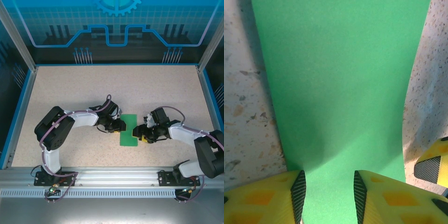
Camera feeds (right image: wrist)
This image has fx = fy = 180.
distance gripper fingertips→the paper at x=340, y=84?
Approximately 48 mm.
